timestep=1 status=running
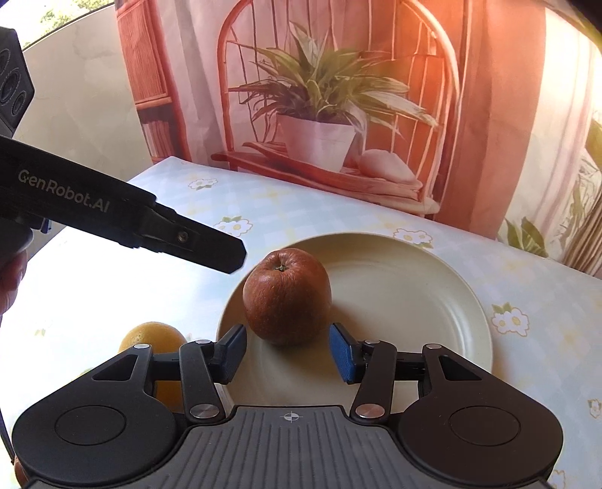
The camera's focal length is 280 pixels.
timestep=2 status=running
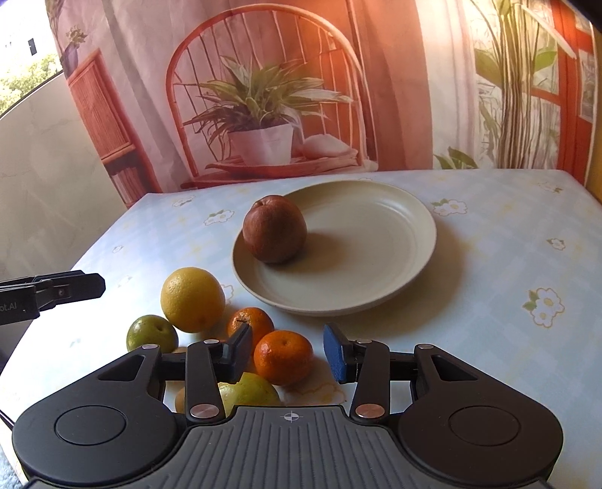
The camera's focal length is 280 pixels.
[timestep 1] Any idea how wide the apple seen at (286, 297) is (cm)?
About 6 cm
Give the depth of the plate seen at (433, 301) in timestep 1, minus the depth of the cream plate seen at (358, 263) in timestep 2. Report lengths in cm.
-4 cm
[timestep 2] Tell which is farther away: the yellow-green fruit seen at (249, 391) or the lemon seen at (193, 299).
The lemon
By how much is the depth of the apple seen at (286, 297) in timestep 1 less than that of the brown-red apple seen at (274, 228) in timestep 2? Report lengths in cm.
8 cm
